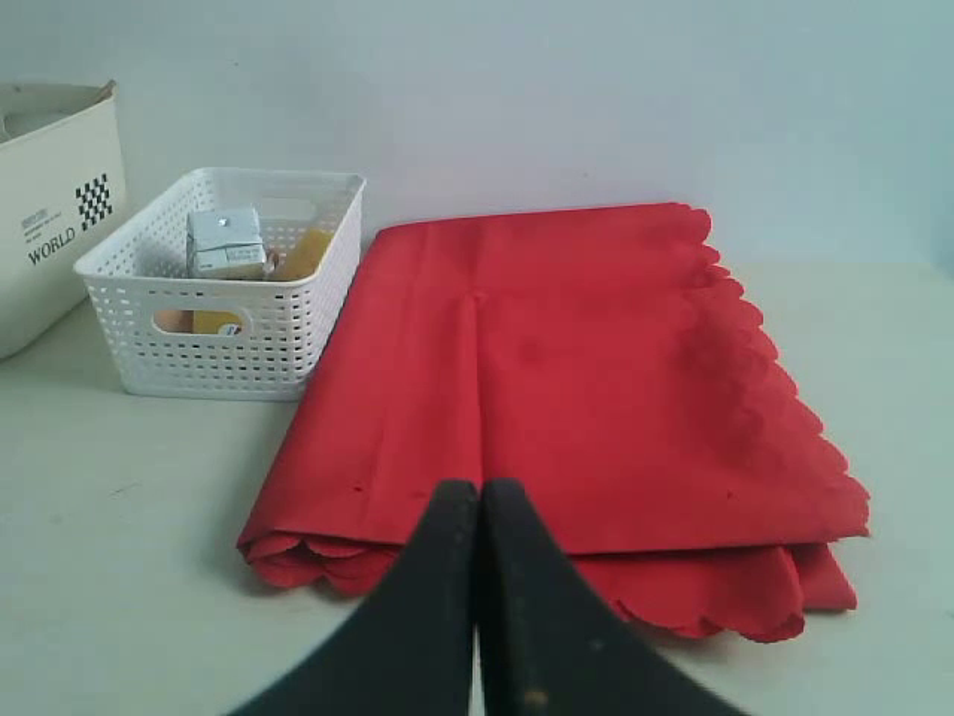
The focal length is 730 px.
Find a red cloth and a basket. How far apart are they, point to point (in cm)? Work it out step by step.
Red cloth: at (574, 354), depth ≈ 52.0 cm
Basket: at (240, 376), depth ≈ 47.0 cm
Gap across the image ≈ 22.1 cm
Depth gap = 52.0 - 47.0 = 5.0 cm
Distance = √(gap across the image² + depth gap²) = √(22.1² + 5.0²) = 22.7 cm
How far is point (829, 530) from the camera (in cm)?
35.6
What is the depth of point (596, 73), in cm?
61.2
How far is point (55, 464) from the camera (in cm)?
41.5
